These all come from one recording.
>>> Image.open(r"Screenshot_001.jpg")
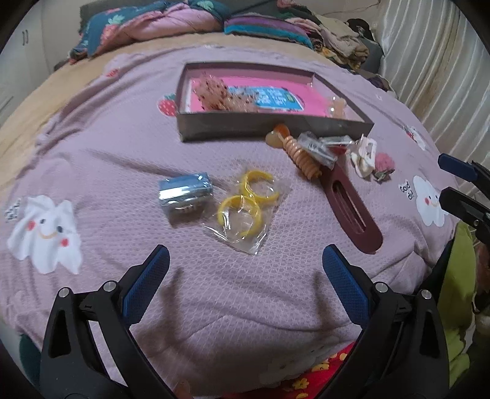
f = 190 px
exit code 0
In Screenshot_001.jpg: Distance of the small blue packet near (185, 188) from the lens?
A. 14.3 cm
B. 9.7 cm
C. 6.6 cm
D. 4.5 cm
A.
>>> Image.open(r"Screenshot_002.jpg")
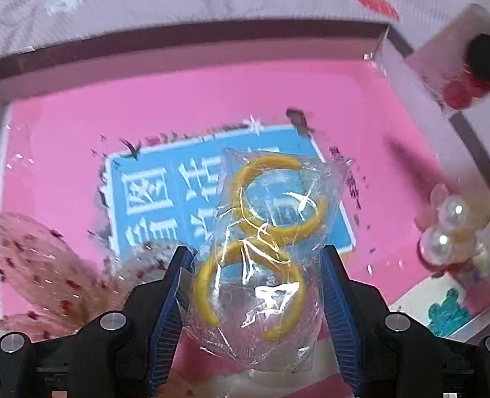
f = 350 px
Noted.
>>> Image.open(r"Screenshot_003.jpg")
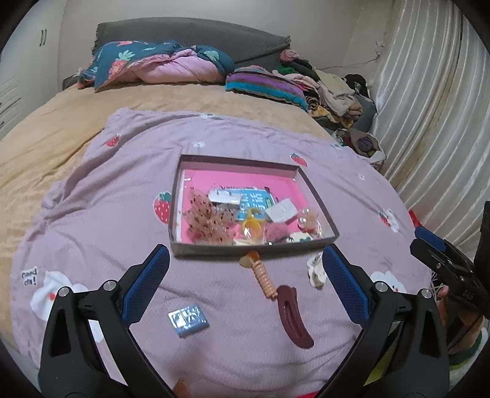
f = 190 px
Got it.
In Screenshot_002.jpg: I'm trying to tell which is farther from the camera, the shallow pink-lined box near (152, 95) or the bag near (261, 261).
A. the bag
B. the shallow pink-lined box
B.
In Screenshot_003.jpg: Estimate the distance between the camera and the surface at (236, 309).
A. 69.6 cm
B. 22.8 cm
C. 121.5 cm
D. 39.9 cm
B.
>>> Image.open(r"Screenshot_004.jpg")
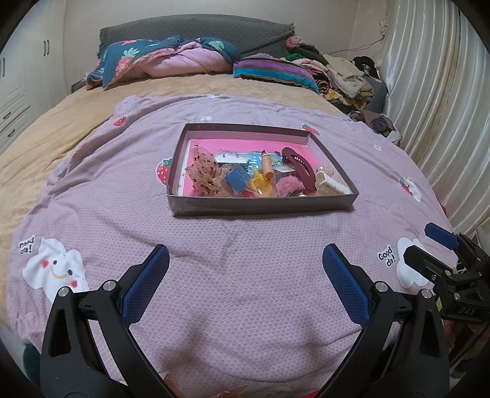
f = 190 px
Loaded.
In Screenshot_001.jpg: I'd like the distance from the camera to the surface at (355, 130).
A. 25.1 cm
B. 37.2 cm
A.
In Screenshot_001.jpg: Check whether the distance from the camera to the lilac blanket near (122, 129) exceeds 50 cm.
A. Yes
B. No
B.
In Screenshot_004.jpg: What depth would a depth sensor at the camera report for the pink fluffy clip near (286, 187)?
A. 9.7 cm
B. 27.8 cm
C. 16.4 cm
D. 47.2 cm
B.
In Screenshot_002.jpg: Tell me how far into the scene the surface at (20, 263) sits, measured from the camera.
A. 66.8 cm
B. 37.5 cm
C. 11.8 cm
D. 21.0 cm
C.
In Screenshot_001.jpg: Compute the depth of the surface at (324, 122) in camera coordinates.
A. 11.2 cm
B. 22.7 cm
B.
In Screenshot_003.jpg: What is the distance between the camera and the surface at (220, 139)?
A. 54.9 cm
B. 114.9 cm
A.
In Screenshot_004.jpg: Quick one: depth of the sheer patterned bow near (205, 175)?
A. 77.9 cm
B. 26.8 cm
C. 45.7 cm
B.
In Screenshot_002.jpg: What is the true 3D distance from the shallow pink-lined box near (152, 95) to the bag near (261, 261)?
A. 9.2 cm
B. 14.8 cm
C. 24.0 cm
B.
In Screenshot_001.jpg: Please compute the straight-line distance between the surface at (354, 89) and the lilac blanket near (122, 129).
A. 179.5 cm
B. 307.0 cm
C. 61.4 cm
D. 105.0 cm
C.
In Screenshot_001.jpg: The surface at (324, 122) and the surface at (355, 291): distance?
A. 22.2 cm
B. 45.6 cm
A.
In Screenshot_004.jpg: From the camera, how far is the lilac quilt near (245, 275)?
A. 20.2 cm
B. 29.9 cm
A.
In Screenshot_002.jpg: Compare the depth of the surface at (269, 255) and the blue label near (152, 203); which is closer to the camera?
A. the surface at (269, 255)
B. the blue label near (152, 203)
A.
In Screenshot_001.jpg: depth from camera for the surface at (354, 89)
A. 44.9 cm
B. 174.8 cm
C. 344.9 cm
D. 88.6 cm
A.
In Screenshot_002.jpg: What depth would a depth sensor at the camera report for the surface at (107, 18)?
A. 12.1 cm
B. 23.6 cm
B.
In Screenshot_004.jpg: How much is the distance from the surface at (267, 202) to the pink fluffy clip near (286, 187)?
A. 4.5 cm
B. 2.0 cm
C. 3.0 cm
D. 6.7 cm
A.
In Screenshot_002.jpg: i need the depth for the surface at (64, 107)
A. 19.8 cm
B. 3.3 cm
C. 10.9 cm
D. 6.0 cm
A.
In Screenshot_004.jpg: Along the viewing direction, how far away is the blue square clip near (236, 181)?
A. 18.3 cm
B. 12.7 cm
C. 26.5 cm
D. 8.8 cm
C.
